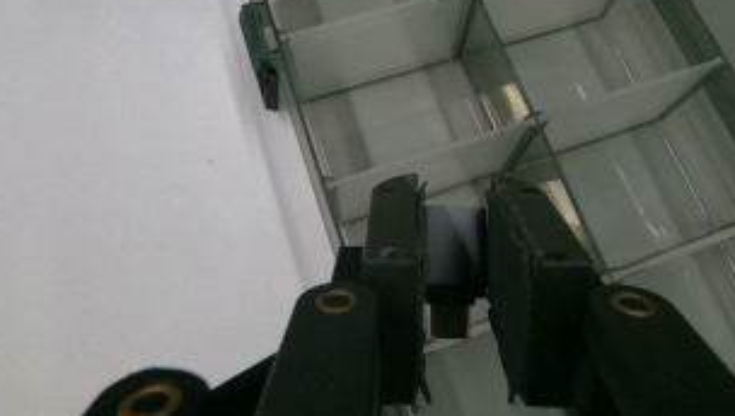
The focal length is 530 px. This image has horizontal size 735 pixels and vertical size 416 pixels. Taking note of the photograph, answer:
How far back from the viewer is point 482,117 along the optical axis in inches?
7.51

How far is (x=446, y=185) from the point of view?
179mm

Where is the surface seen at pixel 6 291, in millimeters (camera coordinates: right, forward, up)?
(-117, 180, -27)

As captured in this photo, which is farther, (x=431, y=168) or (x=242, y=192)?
(x=242, y=192)

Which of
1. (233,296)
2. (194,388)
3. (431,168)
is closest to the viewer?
(194,388)

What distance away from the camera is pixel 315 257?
0.592 ft

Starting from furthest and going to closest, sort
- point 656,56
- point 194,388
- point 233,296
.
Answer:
point 656,56, point 233,296, point 194,388

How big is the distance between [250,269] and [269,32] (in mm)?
77

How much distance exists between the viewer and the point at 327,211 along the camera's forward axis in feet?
0.47

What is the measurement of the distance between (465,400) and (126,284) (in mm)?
116

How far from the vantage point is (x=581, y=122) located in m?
0.16

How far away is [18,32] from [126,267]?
0.11 meters

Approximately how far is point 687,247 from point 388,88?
0.11 metres

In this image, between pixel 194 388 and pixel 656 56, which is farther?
pixel 656 56

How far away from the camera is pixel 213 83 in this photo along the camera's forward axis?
19.9cm

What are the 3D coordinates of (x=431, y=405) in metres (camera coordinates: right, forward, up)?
(0.020, 0.165, -0.061)

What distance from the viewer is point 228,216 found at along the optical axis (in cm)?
18.5

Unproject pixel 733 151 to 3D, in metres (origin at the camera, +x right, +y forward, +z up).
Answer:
(0.136, 0.186, 0.021)

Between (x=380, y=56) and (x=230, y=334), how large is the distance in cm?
10.5

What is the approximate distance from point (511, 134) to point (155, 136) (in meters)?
0.13

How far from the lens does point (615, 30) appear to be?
0.661 feet

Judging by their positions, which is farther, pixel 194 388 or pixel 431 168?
pixel 431 168

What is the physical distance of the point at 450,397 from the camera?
0.17m
